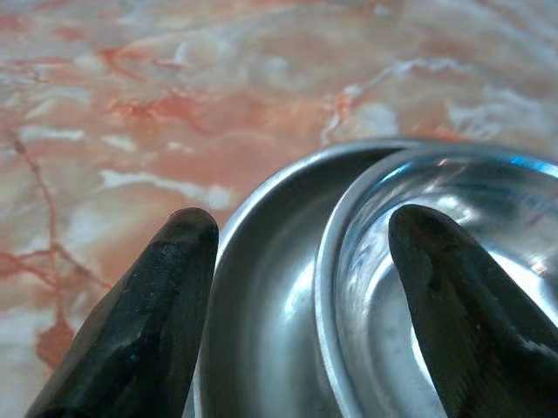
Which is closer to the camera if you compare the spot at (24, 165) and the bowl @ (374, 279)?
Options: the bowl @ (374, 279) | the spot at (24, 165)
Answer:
the bowl @ (374, 279)
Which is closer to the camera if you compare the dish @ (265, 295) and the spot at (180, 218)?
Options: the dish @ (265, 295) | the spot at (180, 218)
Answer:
the spot at (180, 218)
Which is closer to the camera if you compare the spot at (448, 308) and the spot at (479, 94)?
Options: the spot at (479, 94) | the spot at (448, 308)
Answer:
the spot at (448, 308)
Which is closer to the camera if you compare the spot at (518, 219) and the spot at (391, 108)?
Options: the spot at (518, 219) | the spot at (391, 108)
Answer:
the spot at (518, 219)
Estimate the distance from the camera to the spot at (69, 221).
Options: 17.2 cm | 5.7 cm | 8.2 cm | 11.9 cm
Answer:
17.2 cm
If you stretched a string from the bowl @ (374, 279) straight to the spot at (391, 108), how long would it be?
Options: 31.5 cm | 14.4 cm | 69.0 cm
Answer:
14.4 cm
